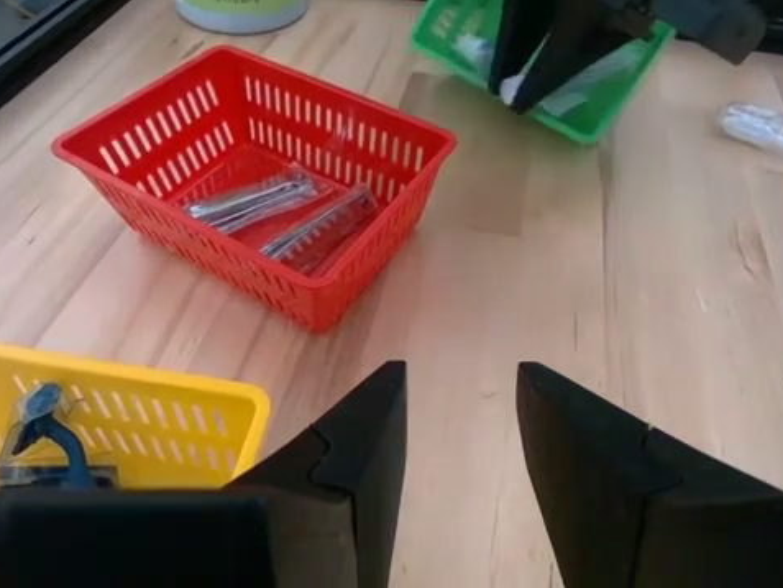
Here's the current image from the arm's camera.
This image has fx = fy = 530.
Q1. in gripper frame, up/down to the yellow bin seen at [166, 424]?
A1. down 4.9cm

Q2. Horizontal alignment with the yellow bin seen at [166, 424] requires moving which way, left or right?
A2. left

Q3. What is the projected distance from the fingertips to the yellow bin seen at [166, 424] along the approach direction?
A3. 6.1cm

